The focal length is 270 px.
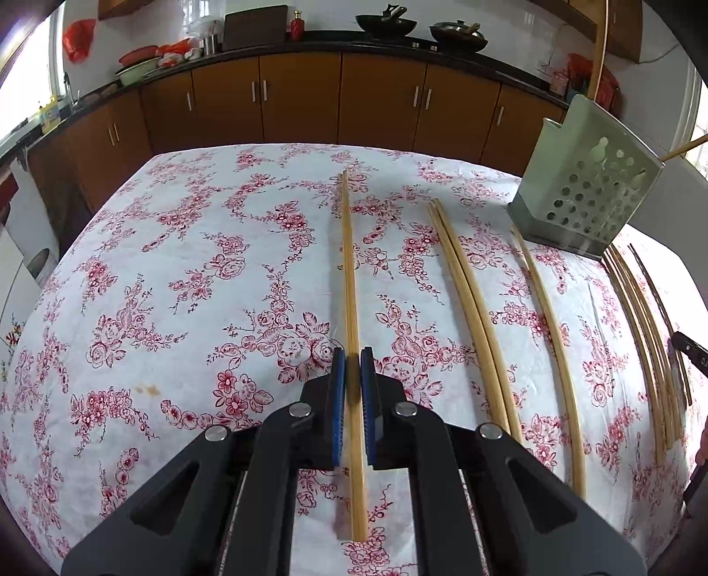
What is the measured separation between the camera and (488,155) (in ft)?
3.937

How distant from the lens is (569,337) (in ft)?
0.479

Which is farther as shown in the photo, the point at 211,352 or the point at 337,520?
the point at 211,352

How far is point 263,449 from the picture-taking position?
2.28 inches

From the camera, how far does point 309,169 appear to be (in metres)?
0.244

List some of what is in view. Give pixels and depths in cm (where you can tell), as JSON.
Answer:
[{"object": "worktop", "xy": [199, 275], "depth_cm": 15.6}, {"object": "single chopstick", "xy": [549, 310], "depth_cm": 15.5}, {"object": "pale green perforated holder", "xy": [589, 177]}]

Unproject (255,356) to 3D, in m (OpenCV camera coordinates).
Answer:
(-0.048, 0.034, 0.128)

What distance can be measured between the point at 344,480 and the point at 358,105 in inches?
52.80

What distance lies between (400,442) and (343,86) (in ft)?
4.344

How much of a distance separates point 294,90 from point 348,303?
1.276 m

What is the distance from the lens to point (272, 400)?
0.375 feet

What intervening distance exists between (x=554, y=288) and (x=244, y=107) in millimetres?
1417

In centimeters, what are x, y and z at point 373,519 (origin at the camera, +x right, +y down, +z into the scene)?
(0.8, 9.6, 8.3)

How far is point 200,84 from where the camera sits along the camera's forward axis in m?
0.907

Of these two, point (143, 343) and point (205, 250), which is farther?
point (205, 250)

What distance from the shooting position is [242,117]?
1.087m

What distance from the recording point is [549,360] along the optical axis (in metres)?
0.135

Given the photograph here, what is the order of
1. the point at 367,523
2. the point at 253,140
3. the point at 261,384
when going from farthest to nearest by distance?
the point at 253,140, the point at 261,384, the point at 367,523
